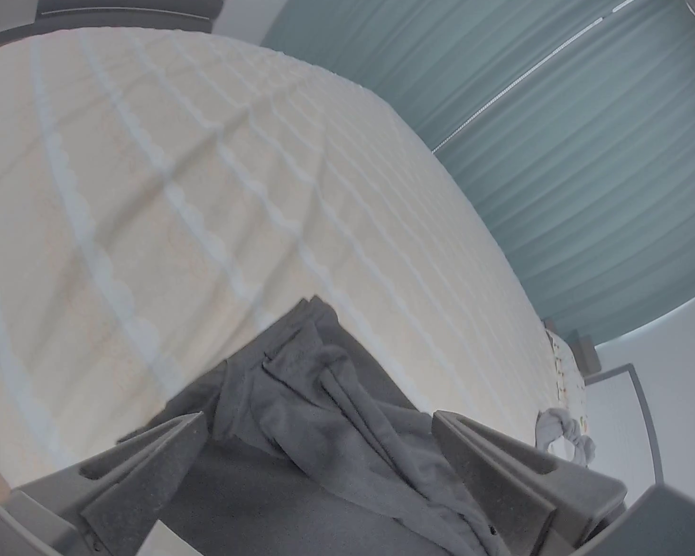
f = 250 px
Tell me the distance from the viewpoint to the point at (511, 448).
A: 11.4cm
B: 5.7cm

B

Tell me the distance from the viewpoint to the point at (515, 357).
A: 55.6cm
B: 141.3cm
C: 88.6cm
D: 34.9cm

A

Tell me the distance from the viewpoint to the point at (433, 168).
A: 89.4cm
B: 149.5cm

A

Tell me the distance from the viewpoint to the point at (321, 162).
A: 33.0cm
B: 53.3cm
C: 12.7cm
D: 20.5cm

A

